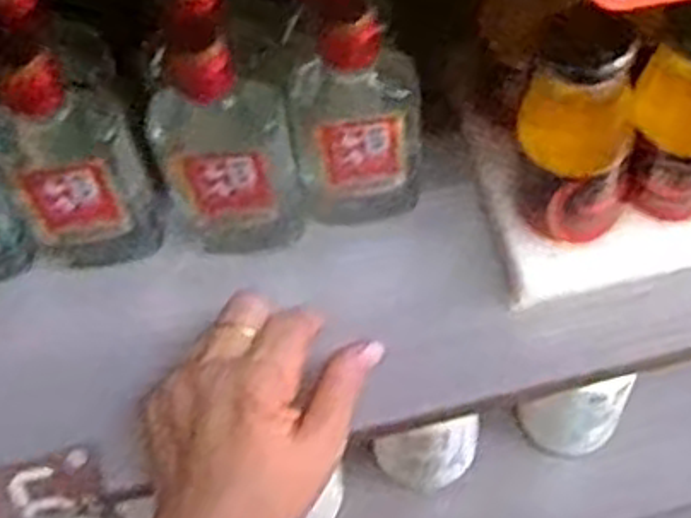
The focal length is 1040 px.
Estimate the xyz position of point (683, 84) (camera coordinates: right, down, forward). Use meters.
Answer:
(0.151, -0.078, 0.450)

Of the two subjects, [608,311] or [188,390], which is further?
[608,311]

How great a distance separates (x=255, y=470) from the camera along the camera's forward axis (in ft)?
1.442

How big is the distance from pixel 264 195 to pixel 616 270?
0.180 m

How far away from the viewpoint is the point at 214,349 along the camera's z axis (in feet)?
1.534

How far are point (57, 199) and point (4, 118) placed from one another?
0.049 metres

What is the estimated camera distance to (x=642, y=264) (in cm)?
51.5

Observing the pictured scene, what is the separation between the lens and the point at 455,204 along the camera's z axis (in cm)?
53.6

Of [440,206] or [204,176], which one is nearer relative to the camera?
[204,176]

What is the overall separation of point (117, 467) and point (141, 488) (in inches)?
0.79

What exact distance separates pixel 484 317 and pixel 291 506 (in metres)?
0.150

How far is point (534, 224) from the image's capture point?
494mm

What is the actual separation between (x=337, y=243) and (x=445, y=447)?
9.15 inches

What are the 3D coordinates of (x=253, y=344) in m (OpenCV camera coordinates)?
(-0.039, 0.037, 0.461)

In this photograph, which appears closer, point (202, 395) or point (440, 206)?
point (202, 395)

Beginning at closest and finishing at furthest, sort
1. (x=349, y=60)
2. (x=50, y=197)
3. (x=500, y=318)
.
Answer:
1. (x=349, y=60)
2. (x=50, y=197)
3. (x=500, y=318)

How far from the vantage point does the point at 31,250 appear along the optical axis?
1.755 ft

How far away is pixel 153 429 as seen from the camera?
0.465 metres

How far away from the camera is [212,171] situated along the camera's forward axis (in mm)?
474

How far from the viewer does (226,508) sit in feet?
1.443

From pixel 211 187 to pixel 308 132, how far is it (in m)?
0.052

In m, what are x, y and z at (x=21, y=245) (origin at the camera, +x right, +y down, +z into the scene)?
(-0.157, -0.007, 0.531)

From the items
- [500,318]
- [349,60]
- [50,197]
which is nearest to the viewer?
[349,60]
